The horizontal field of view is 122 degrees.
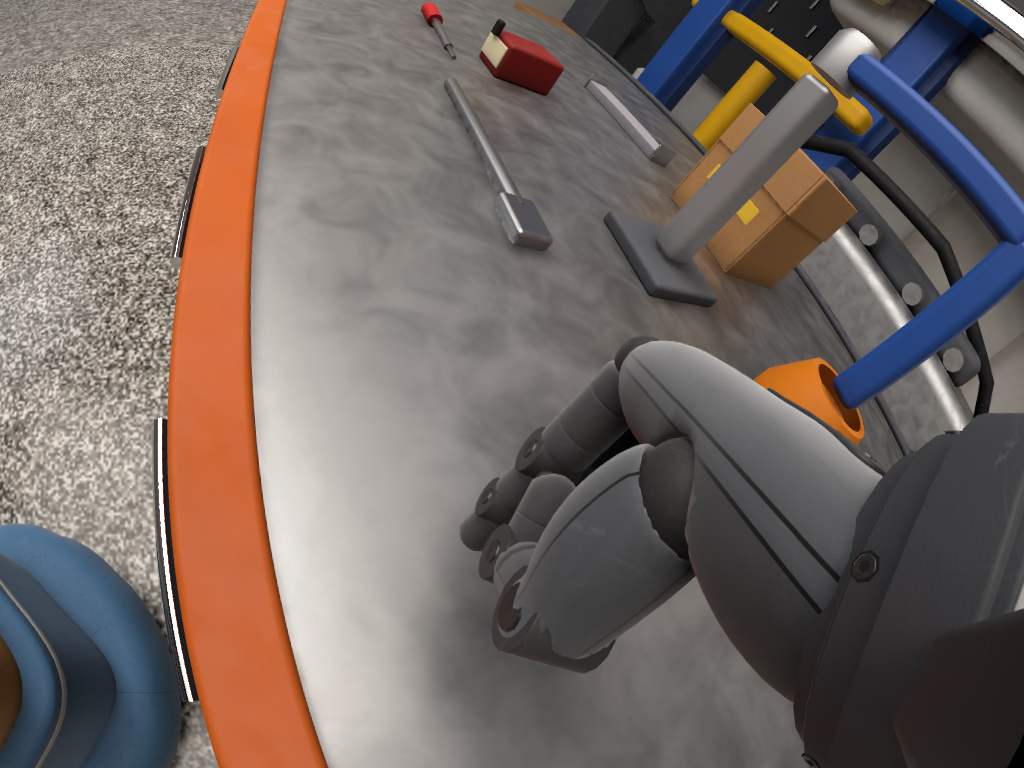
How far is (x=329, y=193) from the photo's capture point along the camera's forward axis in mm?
298

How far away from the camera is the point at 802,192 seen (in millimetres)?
478

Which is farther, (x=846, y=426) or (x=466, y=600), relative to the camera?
(x=846, y=426)

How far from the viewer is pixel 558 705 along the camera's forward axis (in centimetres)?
18.7

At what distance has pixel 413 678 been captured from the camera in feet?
0.549

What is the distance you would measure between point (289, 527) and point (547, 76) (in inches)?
27.56

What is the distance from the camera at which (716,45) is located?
2277 mm

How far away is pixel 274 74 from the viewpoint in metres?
0.354

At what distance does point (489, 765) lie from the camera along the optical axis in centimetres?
15.7

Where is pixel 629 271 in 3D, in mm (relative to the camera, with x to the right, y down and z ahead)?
(113, -108, 442)

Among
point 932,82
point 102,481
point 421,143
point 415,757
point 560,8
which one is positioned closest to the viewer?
point 415,757

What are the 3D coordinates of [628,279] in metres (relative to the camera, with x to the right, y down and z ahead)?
(0.109, -0.097, 0.431)

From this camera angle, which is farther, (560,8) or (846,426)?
(560,8)

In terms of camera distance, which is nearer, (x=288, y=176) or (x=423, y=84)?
(x=288, y=176)

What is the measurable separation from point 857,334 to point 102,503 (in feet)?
7.733

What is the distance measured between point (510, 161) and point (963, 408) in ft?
5.935

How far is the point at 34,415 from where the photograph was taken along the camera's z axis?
0.703 meters

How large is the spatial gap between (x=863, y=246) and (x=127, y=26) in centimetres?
390.3

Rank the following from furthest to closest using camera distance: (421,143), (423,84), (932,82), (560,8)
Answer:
(560,8)
(932,82)
(423,84)
(421,143)

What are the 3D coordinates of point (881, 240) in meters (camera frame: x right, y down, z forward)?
(1.496, -0.581, 1.477)

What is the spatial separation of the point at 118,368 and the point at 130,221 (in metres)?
0.545

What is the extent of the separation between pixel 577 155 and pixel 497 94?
0.142m

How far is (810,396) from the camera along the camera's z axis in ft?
1.016
